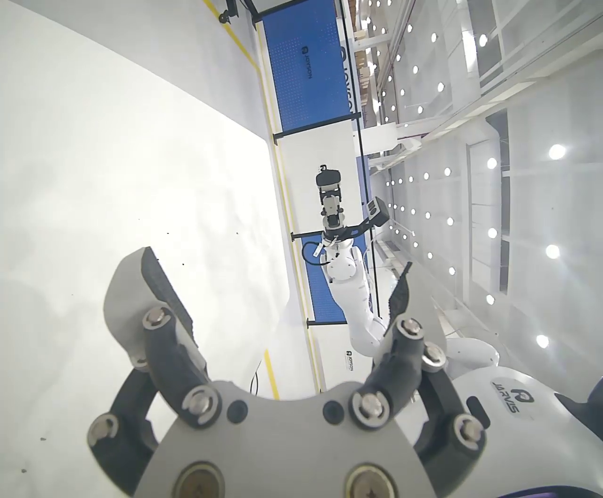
A string stretched from pixel x=219, y=26 to pixel x=357, y=131 would measure one hundred eighty-two centimetres.
The camera is separated from pixel x=357, y=131 by two hundred seventy-nine centimetres.
Between pixel x=338, y=107 and pixel x=259, y=246, the one that lies farther from the camera is pixel x=338, y=107.
